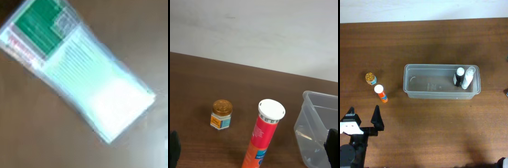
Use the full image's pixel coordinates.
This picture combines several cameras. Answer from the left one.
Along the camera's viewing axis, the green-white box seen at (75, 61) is 26 cm out.
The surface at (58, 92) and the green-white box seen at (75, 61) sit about 4 cm from each other.
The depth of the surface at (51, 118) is 30 cm.
